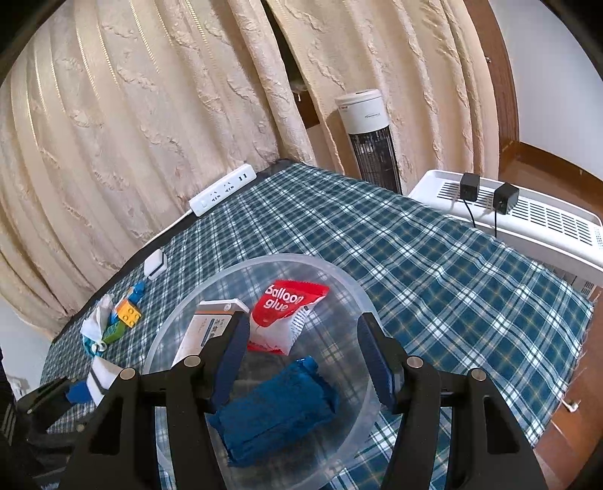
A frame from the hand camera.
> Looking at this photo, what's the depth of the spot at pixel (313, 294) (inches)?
About 8 in.
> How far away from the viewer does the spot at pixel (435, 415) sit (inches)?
About 2 in.
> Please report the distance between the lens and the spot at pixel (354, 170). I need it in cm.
About 63 cm.
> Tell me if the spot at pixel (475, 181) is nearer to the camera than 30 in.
Yep.
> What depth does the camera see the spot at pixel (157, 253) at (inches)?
About 16 in.
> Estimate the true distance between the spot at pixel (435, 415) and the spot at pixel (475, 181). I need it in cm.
About 52 cm.
